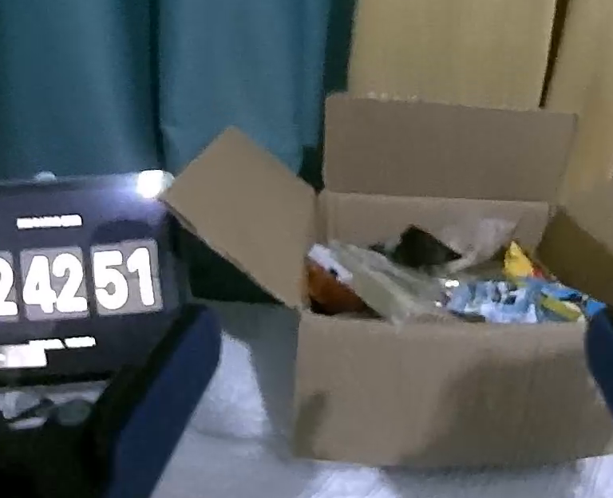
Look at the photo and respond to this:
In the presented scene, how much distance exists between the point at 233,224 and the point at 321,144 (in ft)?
0.70

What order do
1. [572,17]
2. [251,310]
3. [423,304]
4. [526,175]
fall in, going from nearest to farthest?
[423,304] → [572,17] → [526,175] → [251,310]

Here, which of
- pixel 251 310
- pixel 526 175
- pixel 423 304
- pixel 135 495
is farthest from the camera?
pixel 251 310

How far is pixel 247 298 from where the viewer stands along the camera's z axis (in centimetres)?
55.2

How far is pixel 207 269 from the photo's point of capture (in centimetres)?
53.5

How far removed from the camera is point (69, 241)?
39.5 centimetres

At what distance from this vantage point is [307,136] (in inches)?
20.01

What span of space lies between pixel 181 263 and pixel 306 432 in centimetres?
18.7

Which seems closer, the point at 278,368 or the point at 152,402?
the point at 152,402

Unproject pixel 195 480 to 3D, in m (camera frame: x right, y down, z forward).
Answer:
(-0.087, 0.171, 0.328)

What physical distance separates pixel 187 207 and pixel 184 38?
0.18 metres

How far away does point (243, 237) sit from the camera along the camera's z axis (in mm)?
339

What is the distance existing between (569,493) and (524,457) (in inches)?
1.96

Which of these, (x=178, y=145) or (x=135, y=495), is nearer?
(x=135, y=495)

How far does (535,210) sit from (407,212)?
0.15 m

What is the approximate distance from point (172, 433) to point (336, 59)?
46.1 centimetres

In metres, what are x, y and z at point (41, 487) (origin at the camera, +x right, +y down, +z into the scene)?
(-0.046, 0.041, 0.067)

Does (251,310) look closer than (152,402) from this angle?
No

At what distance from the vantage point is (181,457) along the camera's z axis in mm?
346

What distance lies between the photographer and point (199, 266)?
1.750 ft

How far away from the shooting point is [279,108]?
47.8cm

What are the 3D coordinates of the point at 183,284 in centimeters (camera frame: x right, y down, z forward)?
(-11.0, 3.3, 42.7)

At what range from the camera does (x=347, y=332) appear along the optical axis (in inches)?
11.99
